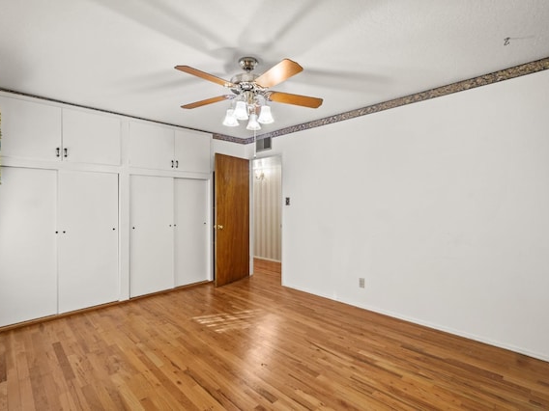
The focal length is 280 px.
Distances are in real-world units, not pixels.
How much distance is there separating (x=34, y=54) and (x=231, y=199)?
2.92m

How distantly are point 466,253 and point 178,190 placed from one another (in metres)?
3.89

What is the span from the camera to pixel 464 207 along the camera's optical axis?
2728 millimetres

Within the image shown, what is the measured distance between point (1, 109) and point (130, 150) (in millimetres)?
1270

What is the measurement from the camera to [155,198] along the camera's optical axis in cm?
412

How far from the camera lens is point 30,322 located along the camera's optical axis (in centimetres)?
311

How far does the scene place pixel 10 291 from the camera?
9.92ft

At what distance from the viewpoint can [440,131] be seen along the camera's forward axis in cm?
288

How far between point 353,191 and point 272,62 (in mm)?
1956

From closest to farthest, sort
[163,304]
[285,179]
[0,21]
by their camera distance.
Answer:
[0,21], [163,304], [285,179]

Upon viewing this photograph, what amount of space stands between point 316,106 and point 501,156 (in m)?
1.77

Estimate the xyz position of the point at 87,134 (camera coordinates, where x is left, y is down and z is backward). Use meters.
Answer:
(2.33, -0.89, -3.49)

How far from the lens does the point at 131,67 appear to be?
8.05ft

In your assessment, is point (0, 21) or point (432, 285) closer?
point (0, 21)

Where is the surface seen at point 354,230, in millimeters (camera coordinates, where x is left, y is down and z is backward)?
(-1054, 325, -3630)

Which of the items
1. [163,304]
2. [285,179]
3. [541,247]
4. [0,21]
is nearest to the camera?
[0,21]

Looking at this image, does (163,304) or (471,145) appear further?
(163,304)

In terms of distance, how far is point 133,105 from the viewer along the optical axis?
345 cm

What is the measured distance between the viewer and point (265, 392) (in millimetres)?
1948

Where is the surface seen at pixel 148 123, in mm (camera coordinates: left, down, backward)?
(1811, -1175, -4016)

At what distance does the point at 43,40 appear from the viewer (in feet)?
6.75

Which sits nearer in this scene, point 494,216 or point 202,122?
point 494,216

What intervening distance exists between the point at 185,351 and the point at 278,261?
3977 mm
